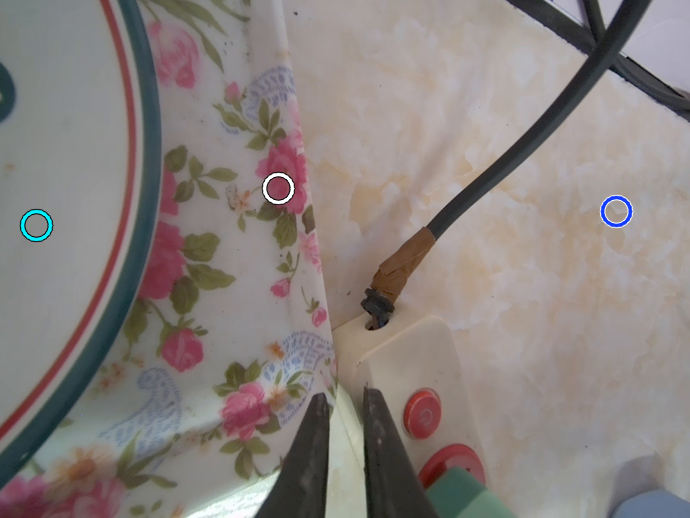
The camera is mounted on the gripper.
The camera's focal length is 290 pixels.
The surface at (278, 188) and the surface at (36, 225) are 0.067 m apart.
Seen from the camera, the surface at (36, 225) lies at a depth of 0.074 m.
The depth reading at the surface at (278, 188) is 0.106 m.
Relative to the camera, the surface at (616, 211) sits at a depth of 0.211 m.
